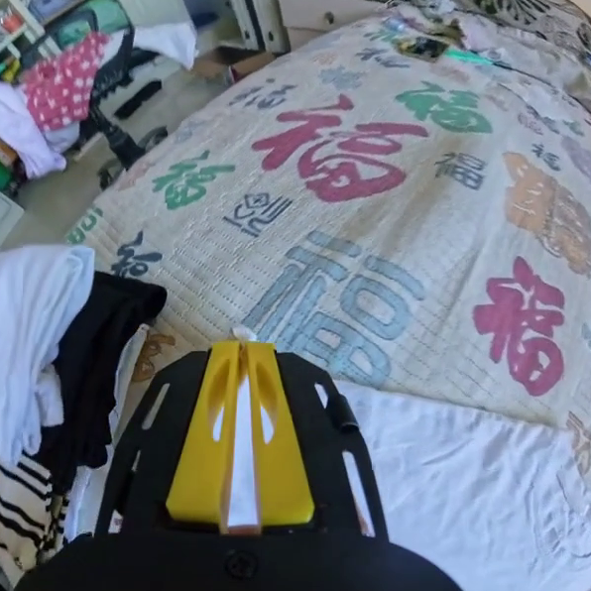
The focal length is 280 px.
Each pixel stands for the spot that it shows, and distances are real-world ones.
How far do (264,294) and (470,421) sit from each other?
0.20 meters

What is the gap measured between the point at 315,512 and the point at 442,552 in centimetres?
19.8

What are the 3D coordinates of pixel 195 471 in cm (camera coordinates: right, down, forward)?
(-2.4, 4.3, 5.6)

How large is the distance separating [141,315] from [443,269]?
255 millimetres

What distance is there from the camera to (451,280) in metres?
0.23

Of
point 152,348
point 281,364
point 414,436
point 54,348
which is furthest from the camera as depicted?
point 152,348

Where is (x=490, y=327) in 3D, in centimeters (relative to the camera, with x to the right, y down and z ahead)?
(16.6, 1.9, 20.9)

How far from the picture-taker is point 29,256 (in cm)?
13.4

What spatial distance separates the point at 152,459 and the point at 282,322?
17.0cm

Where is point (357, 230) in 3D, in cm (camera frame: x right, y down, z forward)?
(5.6, -5.8, 24.9)

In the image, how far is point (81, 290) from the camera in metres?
0.15

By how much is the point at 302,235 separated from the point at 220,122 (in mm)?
261

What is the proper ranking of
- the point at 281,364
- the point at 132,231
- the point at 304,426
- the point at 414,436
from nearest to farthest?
the point at 304,426, the point at 281,364, the point at 414,436, the point at 132,231

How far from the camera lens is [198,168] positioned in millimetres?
327

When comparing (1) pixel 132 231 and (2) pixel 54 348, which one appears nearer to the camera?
(2) pixel 54 348

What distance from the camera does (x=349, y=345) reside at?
0.21 metres

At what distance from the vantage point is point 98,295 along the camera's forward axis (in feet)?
0.55

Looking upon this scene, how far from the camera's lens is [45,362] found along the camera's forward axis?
129 mm

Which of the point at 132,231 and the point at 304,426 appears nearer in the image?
the point at 304,426

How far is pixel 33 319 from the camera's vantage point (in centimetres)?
12.3

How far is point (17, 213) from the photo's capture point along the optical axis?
1.08 metres

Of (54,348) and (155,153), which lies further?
(155,153)

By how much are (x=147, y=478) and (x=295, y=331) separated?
0.17 metres
